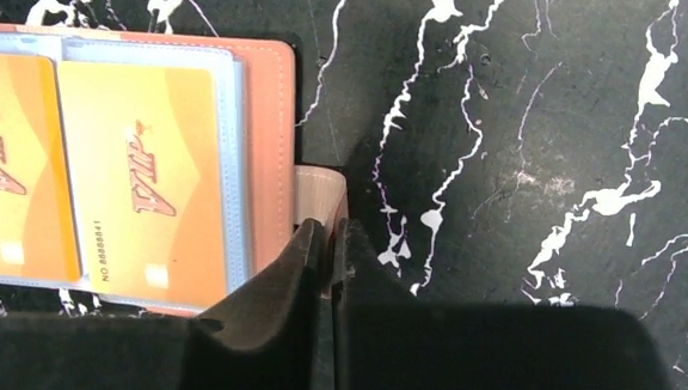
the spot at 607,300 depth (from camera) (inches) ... 6.9
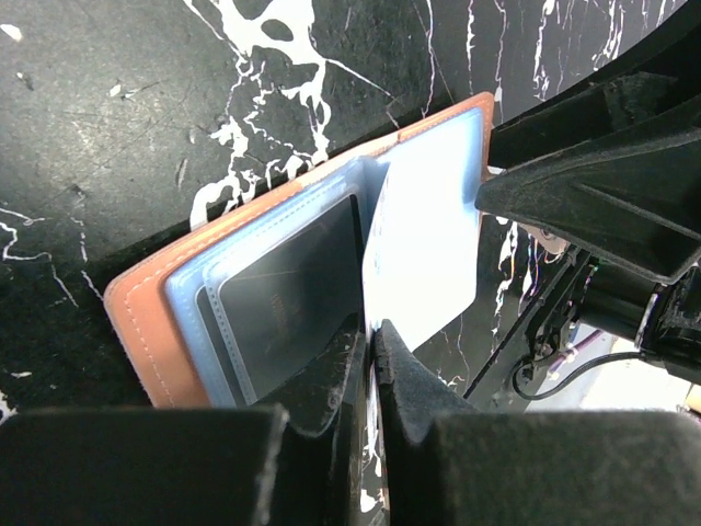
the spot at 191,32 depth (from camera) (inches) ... 4.0
